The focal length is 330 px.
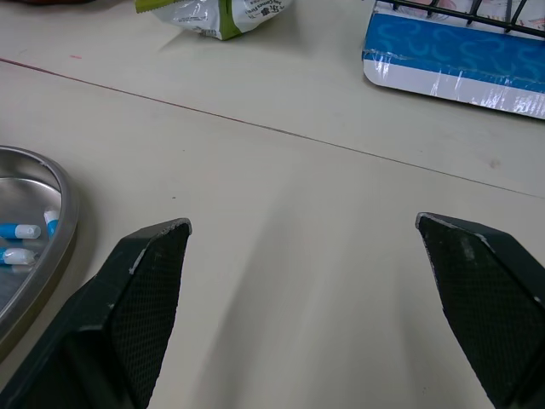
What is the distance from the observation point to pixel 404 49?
0.263 m

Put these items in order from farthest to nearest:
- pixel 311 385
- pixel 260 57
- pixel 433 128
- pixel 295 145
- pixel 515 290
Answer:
pixel 260 57 > pixel 433 128 > pixel 295 145 > pixel 311 385 > pixel 515 290

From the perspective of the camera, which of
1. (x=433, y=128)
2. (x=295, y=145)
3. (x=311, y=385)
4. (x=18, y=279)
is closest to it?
(x=311, y=385)

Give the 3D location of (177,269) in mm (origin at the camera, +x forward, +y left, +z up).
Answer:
(88, 25, -17)

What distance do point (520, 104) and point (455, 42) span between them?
0.070 m

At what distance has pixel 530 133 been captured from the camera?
0.251 m

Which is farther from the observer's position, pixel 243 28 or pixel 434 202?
pixel 243 28

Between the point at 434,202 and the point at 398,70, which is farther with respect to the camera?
the point at 398,70

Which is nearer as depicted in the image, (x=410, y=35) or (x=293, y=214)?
(x=293, y=214)

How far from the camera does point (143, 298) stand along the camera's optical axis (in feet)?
0.221

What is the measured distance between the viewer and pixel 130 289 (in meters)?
0.062

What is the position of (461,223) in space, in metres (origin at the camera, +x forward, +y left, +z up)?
(0.083, -0.047, -0.005)

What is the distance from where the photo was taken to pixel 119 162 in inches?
8.05

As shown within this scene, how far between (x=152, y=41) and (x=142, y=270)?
31.5 centimetres

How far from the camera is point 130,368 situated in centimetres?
6.2

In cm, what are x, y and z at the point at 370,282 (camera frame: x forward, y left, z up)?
(15.9, -4.7, -3.7)

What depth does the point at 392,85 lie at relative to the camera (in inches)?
10.65

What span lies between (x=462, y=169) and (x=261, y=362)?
178mm

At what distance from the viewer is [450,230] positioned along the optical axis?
0.083m

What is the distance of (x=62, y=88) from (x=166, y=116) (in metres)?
0.094

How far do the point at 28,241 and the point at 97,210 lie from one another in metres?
0.035

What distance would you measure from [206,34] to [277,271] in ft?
0.846

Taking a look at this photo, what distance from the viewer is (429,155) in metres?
0.226
